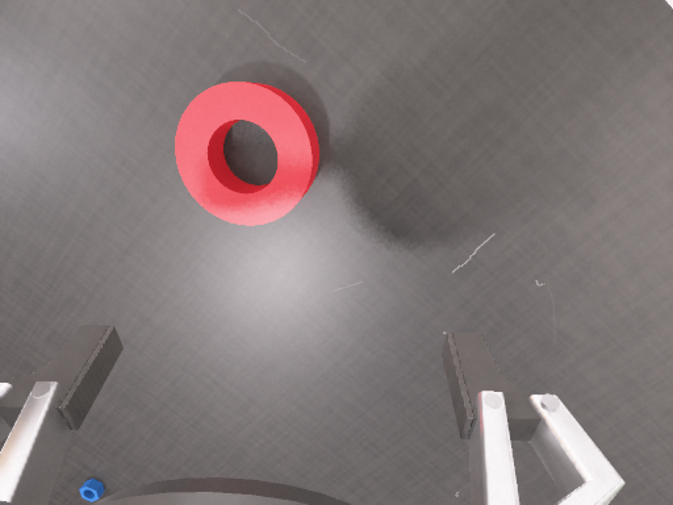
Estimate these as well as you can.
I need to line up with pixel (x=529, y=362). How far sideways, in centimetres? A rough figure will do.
12 centimetres to the right
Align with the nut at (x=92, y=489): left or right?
left
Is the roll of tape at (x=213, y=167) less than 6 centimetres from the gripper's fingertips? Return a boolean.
false
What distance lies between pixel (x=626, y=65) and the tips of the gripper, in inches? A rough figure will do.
7 inches
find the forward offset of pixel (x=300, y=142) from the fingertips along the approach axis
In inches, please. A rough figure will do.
3 inches
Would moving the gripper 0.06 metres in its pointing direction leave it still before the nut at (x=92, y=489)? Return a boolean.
false
